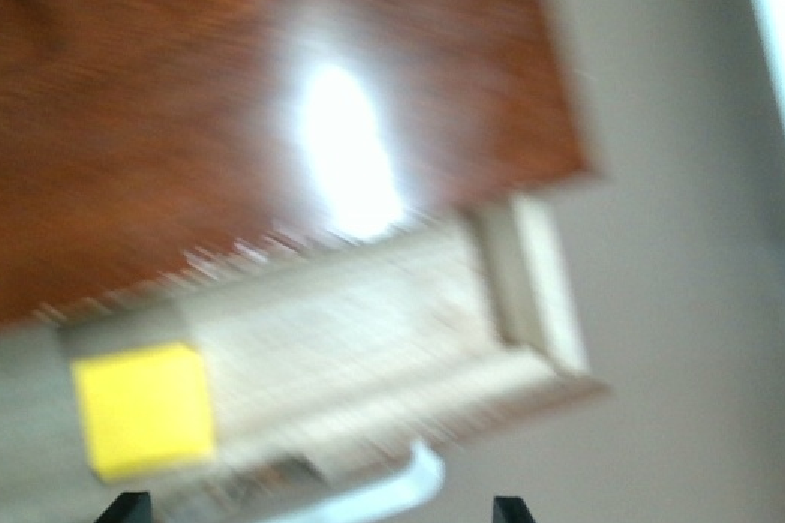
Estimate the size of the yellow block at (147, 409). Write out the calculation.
Physical size ≈ 5.5 cm
Endpoints: (83, 422), (208, 398)
Apparent size = √((208 - 83)² + (422 - 398)²) = 127 px
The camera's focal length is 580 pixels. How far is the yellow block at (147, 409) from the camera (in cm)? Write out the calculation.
Depth = focal length · physical size / apparent size = 580 · 5.5 / 127 = 25.1 cm
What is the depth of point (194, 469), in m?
0.267
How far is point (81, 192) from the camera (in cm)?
21.4
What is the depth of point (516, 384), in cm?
28.8
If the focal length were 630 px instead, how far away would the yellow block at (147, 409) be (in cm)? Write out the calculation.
Depth = focal length · physical size / apparent size = 630 · 5.5 / 127 = 27.3 cm
